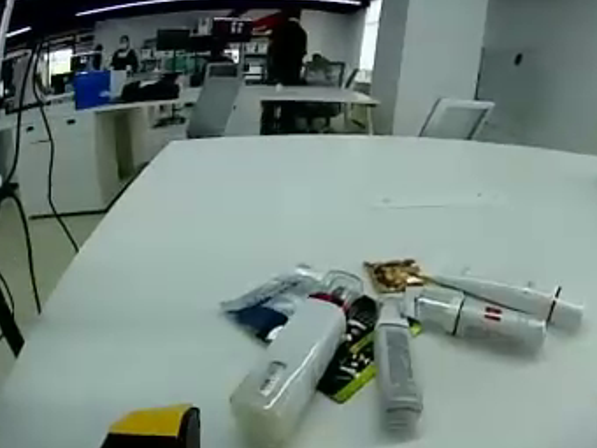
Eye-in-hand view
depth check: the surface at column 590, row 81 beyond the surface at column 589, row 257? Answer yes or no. yes
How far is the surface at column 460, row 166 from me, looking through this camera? 866 mm
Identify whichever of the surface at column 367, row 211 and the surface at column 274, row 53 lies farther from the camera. the surface at column 274, row 53
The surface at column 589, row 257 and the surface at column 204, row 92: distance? 2195 mm
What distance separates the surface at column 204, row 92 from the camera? 2165 mm
